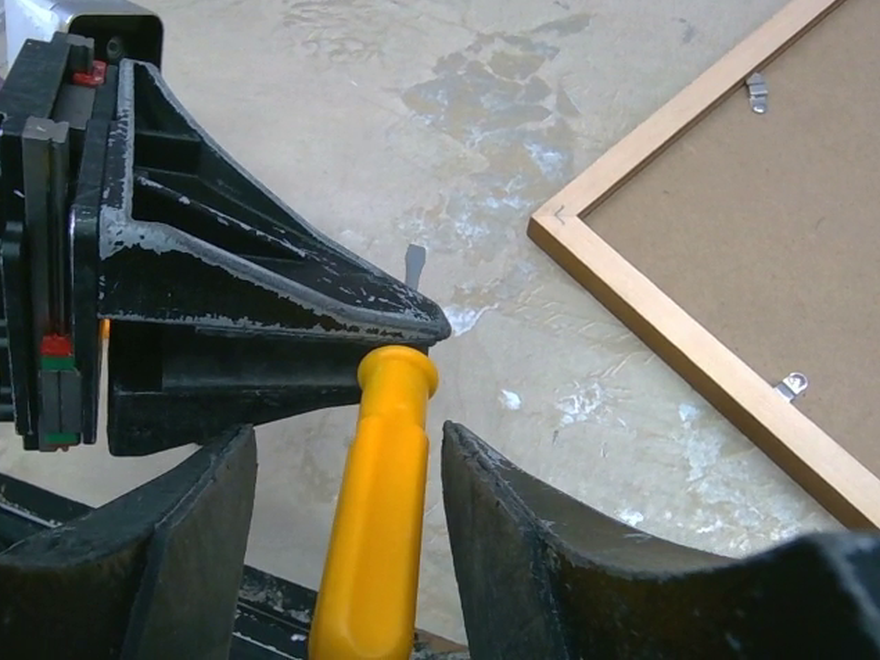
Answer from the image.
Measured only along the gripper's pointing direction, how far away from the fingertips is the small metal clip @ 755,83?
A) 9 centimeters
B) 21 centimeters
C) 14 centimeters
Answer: B
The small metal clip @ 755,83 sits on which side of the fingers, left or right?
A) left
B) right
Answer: B
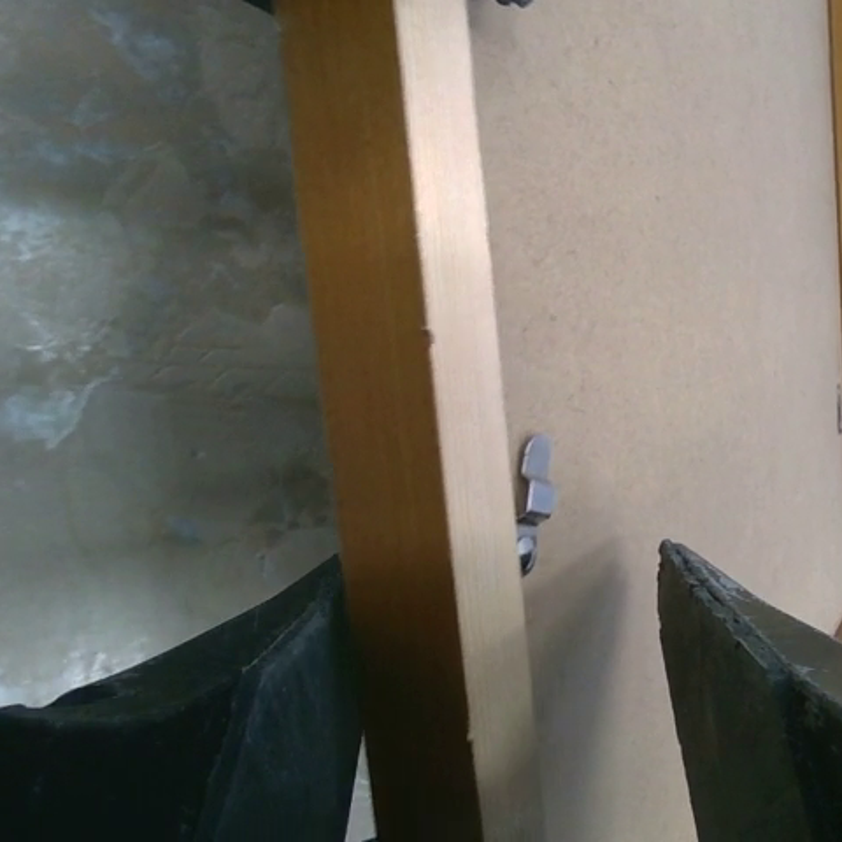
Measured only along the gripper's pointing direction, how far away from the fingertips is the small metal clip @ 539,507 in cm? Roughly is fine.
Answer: 1 centimeter
